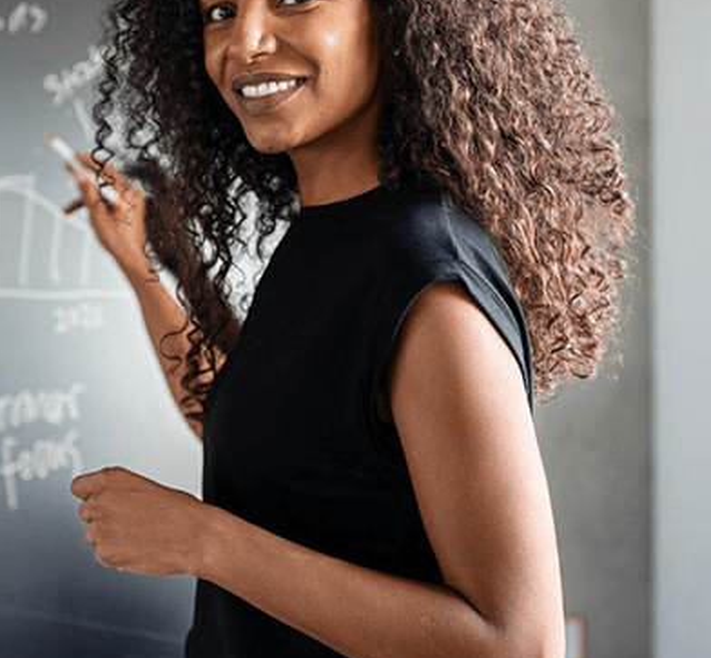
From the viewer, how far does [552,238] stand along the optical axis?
1049 millimetres

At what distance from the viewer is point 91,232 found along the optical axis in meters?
1.72

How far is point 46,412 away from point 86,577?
0.25m

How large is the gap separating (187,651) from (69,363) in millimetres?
725

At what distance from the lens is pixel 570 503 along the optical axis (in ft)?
6.32

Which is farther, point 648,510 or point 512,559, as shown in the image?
point 648,510

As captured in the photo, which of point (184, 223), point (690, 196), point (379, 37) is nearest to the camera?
point (379, 37)

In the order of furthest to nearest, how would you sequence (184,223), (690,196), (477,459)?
(690,196) → (184,223) → (477,459)

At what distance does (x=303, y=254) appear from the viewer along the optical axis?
39.9 inches

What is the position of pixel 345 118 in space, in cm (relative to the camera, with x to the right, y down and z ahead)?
(-1, -19, 101)

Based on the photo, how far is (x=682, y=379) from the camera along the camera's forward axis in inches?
68.0

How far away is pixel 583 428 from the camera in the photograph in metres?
1.91

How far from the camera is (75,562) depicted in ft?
5.83

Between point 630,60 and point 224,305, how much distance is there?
89cm

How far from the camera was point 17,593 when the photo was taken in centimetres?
183

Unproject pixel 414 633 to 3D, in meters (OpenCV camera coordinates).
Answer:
(0.04, 0.22, 0.86)

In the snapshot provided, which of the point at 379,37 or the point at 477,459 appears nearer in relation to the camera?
the point at 477,459

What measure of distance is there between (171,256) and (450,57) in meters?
0.55

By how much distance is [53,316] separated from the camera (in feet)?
5.81

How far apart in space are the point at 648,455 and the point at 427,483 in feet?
3.69

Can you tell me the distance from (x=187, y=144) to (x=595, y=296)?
1.54 ft

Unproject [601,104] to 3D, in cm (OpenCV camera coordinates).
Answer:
(25, -23, 117)
